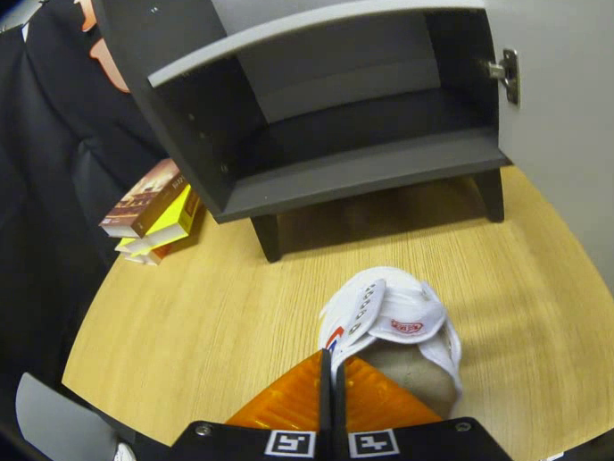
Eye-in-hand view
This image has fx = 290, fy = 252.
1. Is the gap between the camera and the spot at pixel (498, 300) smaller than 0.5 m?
Yes.
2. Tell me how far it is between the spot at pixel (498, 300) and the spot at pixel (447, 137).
0.228 m.
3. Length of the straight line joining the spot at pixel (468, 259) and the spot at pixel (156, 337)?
0.464 m.
